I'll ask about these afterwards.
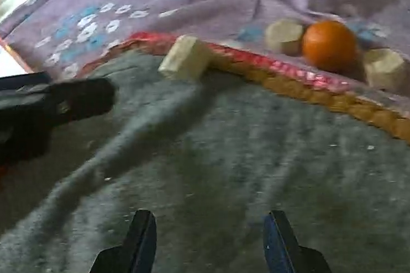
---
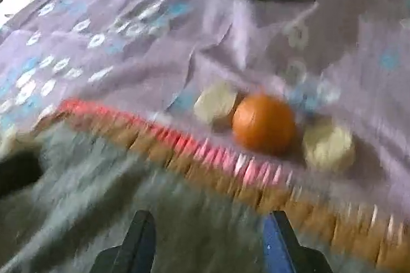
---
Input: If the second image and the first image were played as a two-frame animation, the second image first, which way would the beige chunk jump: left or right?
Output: Left.
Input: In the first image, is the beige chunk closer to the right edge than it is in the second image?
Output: No.
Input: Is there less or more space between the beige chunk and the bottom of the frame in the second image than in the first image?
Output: Less.
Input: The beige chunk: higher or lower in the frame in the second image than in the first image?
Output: Lower.
